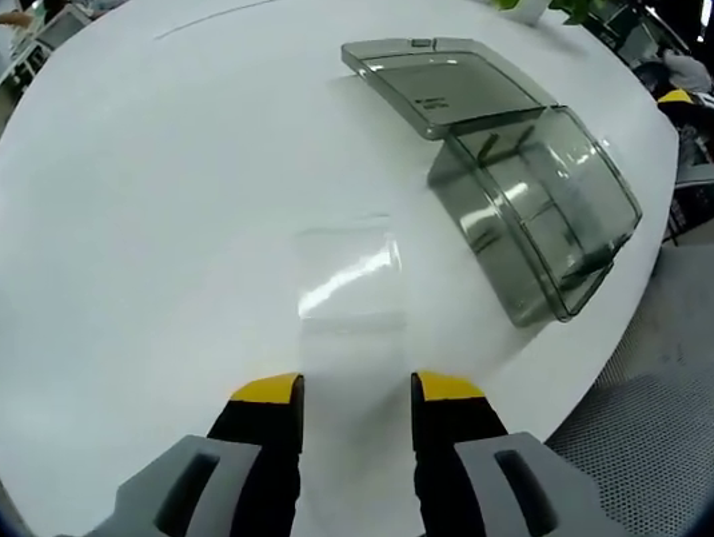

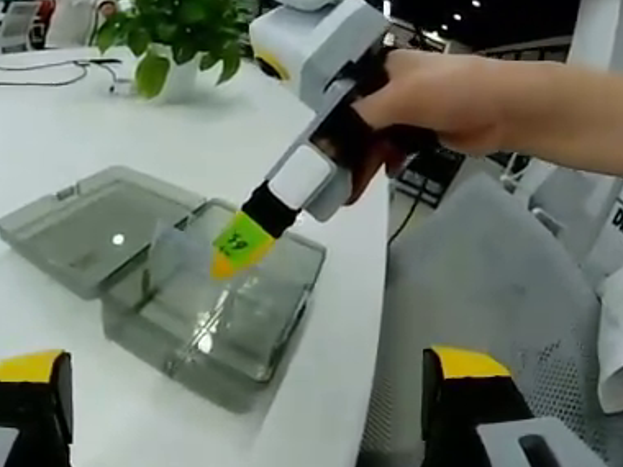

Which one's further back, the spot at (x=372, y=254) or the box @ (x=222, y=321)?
the spot at (x=372, y=254)

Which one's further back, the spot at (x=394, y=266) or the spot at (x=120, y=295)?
the spot at (x=394, y=266)

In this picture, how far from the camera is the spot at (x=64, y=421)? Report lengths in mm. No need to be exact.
64 mm

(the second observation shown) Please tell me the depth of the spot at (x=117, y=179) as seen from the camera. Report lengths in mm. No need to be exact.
312 mm

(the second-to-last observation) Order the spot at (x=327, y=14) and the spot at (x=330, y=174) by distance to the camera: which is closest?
the spot at (x=330, y=174)

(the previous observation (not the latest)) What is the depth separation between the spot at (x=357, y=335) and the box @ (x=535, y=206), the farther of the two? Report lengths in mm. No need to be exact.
40 mm

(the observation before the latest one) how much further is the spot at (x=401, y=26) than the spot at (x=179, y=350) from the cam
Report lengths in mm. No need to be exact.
125 mm

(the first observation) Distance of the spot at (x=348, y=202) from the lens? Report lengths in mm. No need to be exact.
159 mm

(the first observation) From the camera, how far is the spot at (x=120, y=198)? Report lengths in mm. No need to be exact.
142 mm

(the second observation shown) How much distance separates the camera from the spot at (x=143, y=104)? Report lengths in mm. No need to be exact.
610 mm

